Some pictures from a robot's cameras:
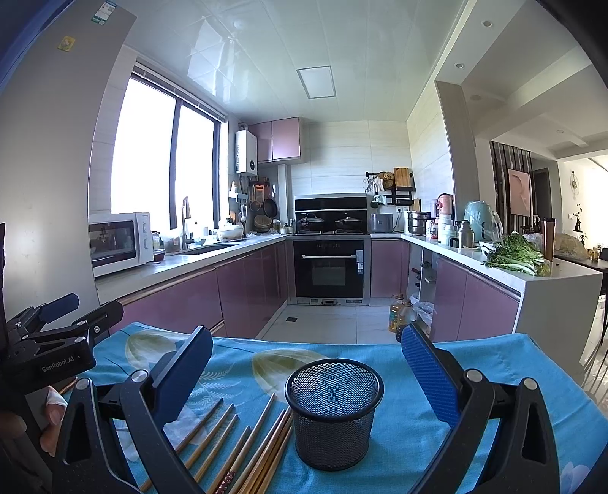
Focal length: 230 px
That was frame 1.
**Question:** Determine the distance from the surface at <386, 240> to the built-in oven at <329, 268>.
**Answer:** approx. 0.67 metres

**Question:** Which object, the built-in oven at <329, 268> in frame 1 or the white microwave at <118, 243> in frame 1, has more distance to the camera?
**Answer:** the built-in oven

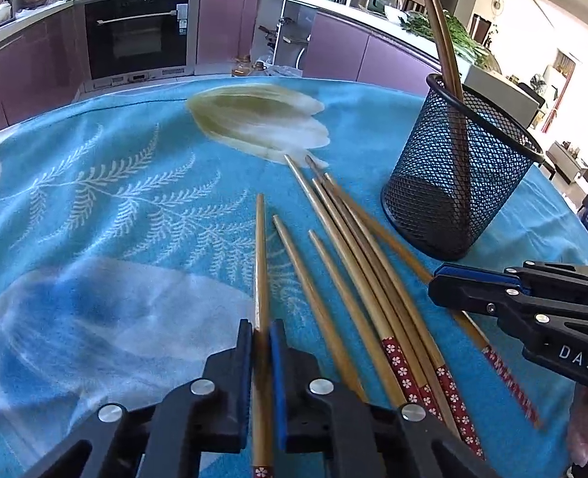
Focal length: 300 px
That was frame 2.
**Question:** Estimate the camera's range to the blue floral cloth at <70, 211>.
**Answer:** approx. 0.14 metres

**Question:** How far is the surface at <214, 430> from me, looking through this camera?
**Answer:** approx. 0.06 metres

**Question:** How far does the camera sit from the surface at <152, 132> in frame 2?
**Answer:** approx. 0.19 metres

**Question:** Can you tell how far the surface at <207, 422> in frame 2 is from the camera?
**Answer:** approx. 0.06 metres

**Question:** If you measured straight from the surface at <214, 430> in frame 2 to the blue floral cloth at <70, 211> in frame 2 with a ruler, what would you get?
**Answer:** approx. 0.15 metres

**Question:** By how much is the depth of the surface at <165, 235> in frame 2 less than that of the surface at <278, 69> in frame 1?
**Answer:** 1.28 metres

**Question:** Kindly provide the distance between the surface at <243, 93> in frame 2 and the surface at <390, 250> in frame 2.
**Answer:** approx. 0.18 metres

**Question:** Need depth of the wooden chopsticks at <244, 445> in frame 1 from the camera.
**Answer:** approx. 0.19 metres

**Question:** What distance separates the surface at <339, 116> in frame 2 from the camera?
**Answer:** approx. 0.27 metres

